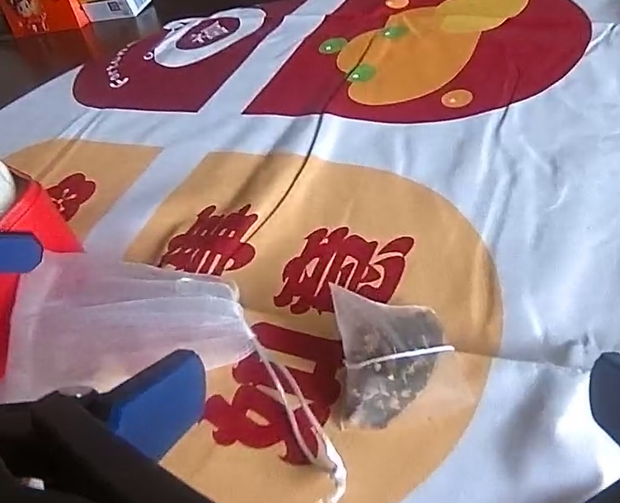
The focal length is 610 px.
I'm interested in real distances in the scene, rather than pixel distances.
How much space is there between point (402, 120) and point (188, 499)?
0.31 m

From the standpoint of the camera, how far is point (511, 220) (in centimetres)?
27.4

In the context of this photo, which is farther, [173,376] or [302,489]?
[302,489]

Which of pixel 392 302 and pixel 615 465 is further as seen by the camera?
pixel 392 302

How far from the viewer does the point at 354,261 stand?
0.938ft

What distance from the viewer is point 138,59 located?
52.3 centimetres

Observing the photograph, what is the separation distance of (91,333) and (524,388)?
178mm

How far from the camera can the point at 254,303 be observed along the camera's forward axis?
28.4 centimetres

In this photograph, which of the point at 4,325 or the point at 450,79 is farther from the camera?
the point at 450,79

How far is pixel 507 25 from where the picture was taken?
0.40m

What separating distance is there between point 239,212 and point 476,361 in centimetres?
15.8

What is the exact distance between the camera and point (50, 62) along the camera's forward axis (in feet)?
6.57

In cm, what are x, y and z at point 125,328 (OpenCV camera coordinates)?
(-7.9, 3.3, 25.3)

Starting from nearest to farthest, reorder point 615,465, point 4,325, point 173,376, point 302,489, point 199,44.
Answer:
1. point 173,376
2. point 615,465
3. point 302,489
4. point 4,325
5. point 199,44

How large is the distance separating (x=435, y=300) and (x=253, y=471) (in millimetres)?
103

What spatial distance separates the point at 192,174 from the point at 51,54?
2.02 meters

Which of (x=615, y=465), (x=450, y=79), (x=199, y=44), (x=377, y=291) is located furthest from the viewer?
(x=199, y=44)

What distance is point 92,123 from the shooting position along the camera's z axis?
464mm

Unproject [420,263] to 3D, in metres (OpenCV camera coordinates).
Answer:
(0.049, 0.006, 0.273)

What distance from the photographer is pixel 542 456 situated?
0.19 metres

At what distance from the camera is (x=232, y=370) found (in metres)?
0.26

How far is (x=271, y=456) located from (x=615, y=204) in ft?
0.62

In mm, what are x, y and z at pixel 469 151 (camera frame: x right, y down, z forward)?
(84, -53, 316)
